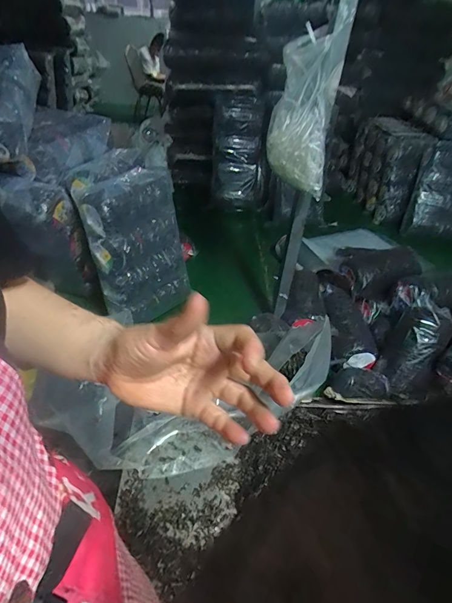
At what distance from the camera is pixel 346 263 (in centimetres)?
194.1

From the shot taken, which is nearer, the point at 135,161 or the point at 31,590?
the point at 31,590

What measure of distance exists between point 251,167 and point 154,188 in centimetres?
125.5

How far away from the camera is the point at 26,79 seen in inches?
54.15

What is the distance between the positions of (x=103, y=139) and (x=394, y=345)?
1655 millimetres

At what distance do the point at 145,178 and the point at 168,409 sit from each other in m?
1.448

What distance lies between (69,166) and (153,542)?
1464 mm

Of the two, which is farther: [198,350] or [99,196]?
[99,196]

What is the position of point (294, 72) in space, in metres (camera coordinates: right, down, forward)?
(0.214, -0.711, 1.087)

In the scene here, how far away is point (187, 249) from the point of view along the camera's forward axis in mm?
2310

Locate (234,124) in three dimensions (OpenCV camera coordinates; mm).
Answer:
(58, -1261, 2489)

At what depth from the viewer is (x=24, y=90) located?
54.34 inches

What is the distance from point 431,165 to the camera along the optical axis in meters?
2.039

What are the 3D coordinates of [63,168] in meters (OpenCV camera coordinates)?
(-0.705, -0.576, 1.522)

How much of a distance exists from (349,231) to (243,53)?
1.442m

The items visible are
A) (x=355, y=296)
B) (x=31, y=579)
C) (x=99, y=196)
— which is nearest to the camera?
(x=31, y=579)

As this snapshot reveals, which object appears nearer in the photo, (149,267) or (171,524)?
(171,524)

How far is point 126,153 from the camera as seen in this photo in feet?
5.631

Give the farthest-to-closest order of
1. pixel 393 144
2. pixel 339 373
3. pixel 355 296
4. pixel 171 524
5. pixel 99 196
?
pixel 393 144 → pixel 355 296 → pixel 339 373 → pixel 99 196 → pixel 171 524

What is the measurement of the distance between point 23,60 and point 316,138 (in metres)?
1.157

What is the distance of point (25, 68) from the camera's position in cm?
136.1

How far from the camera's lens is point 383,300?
175.9 cm

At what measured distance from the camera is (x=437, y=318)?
139.0 cm
